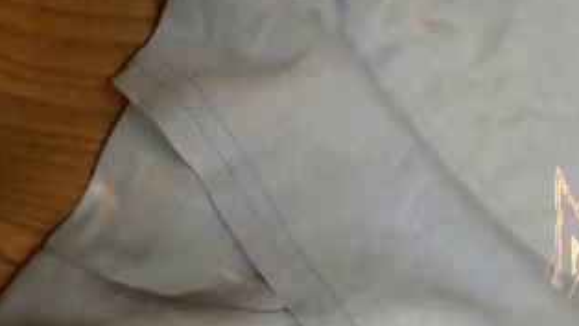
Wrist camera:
The photo places the spot at 214,251 at a depth of 0.205 m.
The camera is separated from the spot at 201,0 by 0.198 m.
For the spot at 48,203 versus the spot at 437,186, the deeper object is the spot at 437,186.
Relative to the camera, the spot at 406,297 sits at a depth of 0.223 m.
The camera sees the spot at 373,118 at a depth of 0.215 m.
